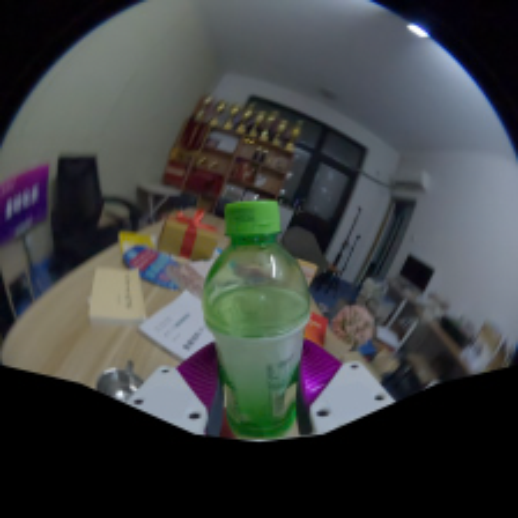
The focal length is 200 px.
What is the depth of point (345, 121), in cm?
266.0
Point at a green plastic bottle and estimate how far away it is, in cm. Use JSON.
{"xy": [255, 324], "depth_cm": 8.2}
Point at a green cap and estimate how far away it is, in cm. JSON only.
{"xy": [253, 225], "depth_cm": 8.8}
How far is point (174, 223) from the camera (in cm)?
64.3
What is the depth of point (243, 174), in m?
2.76
